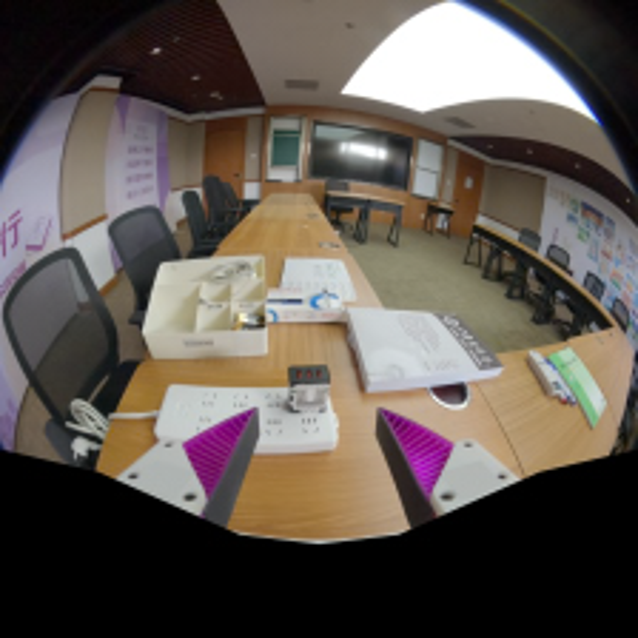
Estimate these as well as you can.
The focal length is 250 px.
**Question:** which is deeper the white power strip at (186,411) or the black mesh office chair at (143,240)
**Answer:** the black mesh office chair

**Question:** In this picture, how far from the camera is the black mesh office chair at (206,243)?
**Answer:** 134.7 centimetres

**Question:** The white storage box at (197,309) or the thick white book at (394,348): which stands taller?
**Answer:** the white storage box

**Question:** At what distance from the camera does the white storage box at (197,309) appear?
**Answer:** 37.2 centimetres

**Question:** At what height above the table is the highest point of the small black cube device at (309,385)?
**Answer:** 8.4 centimetres

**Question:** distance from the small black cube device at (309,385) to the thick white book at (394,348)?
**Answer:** 20.1 centimetres

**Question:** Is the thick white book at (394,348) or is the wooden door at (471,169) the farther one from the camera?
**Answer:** the wooden door

